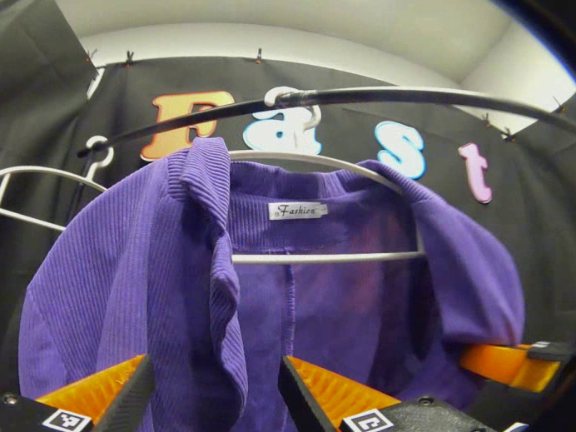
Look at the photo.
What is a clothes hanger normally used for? It is used to hang up clothes so they keep their shape and don't crease.
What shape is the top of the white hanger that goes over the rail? A curved hook
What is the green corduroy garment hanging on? The corduroy garment is purple, not green, and it is on a white hanger.
Give me the depth of the spot at <297, 375>. about 11.4 centimetres
Determine whether the rail at <398, 95> is positioned at a distance of less than 10 centimetres from the camera. Yes or no? no
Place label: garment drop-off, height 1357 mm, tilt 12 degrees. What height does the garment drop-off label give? The label gives a height of 1357 mm.
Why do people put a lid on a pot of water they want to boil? A lid keeps the heat in, so the water boils sooner.
